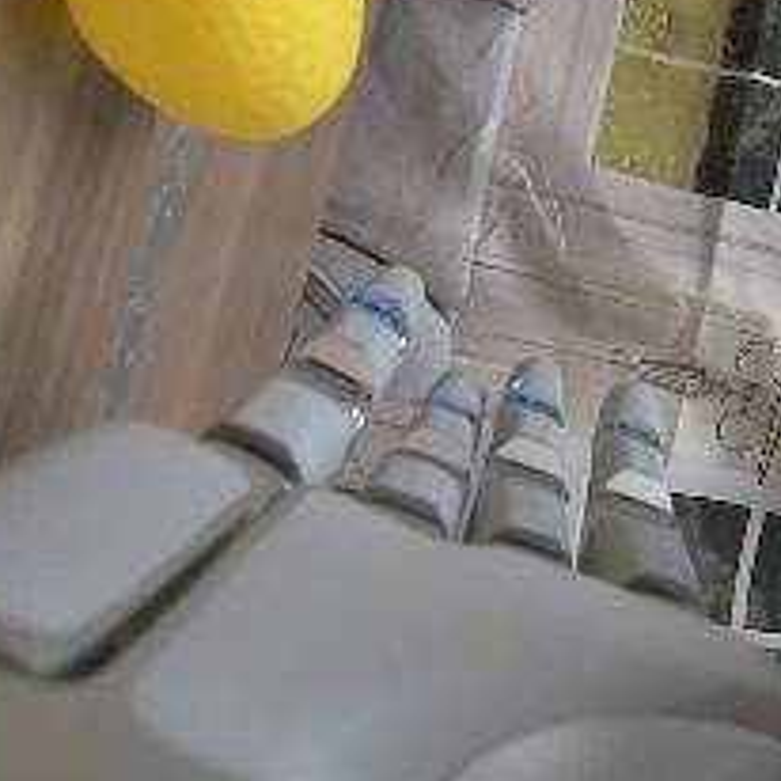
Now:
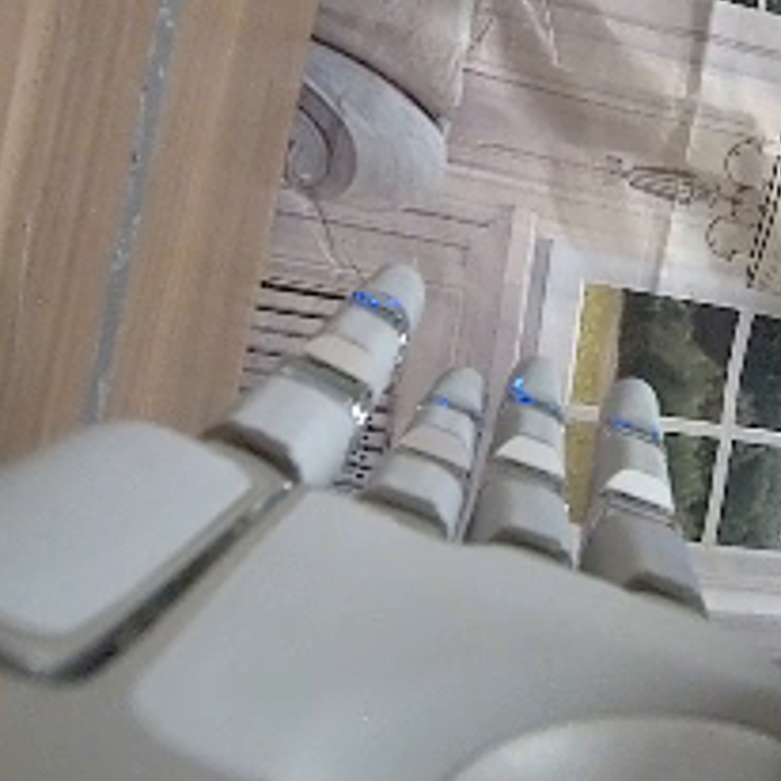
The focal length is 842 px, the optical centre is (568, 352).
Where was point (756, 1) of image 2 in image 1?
[767, 203]
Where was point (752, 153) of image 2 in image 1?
[763, 352]
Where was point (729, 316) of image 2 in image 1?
[740, 513]
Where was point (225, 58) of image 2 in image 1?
[212, 302]
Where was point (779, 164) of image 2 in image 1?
out of view
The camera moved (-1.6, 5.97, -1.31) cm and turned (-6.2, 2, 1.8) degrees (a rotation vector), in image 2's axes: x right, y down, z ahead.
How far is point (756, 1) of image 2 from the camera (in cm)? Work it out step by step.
Same point in image 1: (767, 203)
Lens distortion: small, but non-square pixels can throw off triangulation
Estimated depth ≈ 54.6 cm
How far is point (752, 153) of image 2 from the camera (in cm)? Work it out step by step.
Same point in image 1: (763, 352)
Lens distortion: small, but non-square pixels can throw off triangulation
Estimated depth ≈ 56.4 cm
